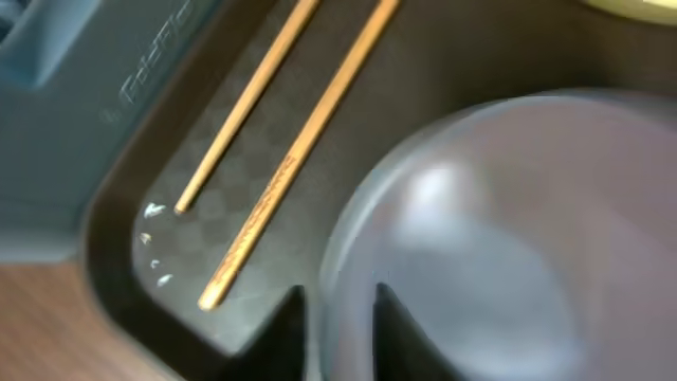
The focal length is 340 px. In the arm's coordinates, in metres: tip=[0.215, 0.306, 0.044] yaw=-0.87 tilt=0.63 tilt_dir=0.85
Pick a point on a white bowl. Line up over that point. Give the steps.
White bowl: pixel (497, 233)
Spot straight below the gripper: (340, 306)
Error right in the picture ≈ 0.053 m
Error up in the picture ≈ 0.023 m
Picture right, in the arm's axes = (cos(yaw), sin(yaw)) = (cos(-0.87), sin(-0.87)) = (0.645, -0.764)
Picture up, in the arm's axes = (-sin(yaw), cos(yaw)) = (0.764, 0.645)
Move = error right × picture right + error up × picture up = 0.053 × (0.645, -0.764) + 0.023 × (0.764, 0.645) = (0.052, -0.026) m
New position = tip + move = (0.215, 0.306) + (0.052, -0.026) = (0.267, 0.280) m
Length of the move = √(0.052² + (-0.026)²) = 0.058 m
Already lined up (within 0.02 m)? 0.058 ≥ 0.02, so no
